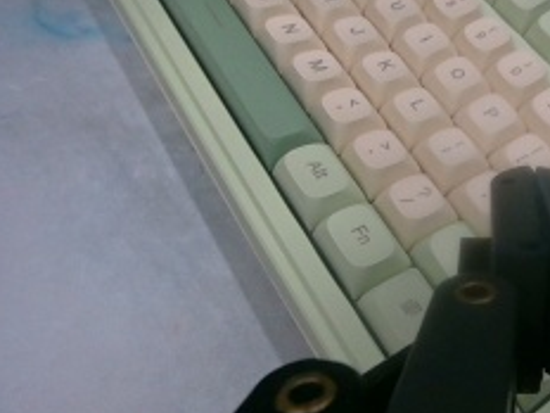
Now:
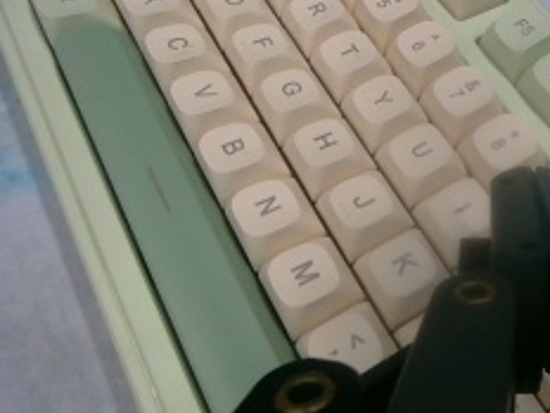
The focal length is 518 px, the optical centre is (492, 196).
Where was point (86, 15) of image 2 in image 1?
out of view
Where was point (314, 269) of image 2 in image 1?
[323, 63]
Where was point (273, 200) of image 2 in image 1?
[294, 25]
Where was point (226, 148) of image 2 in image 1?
out of view
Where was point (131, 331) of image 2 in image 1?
[195, 100]
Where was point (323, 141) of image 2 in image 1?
out of view
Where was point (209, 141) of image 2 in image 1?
out of view
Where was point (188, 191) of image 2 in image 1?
[233, 18]
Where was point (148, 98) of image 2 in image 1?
out of view
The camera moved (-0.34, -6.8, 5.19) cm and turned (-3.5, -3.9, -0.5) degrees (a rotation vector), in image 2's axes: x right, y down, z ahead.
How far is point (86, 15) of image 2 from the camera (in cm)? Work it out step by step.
In image 1: out of view, so can't triangulate
Depth by eye: about 13.7 cm
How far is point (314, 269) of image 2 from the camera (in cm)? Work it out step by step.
In image 1: (323, 63)
Lens distortion: small
With the camera's turn undone = (323, 63) rotated by (3.5, 3.9, 0.5) degrees = (360, 30)
Parallax in y = 30 - 269 = -239 px
Pixels from centre = 30 - 196 = -166 px
Depth = (focal length * move down - pixels from centre * move ahead) / parallax = (518 * (-6.8) - (-166) * 5.19) / (-239) = (-3522.4 - (-861.54)) / (-239) = -2660.86 / (-239) = 11.1 cm
